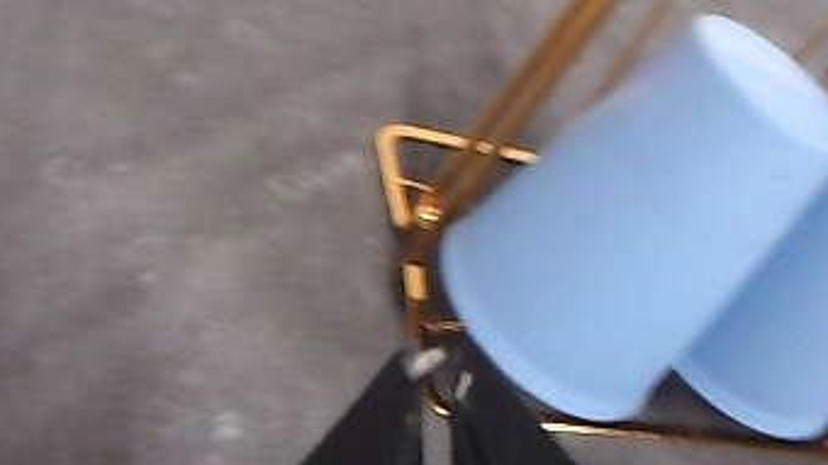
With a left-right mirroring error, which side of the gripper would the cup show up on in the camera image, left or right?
left
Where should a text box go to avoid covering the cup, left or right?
left
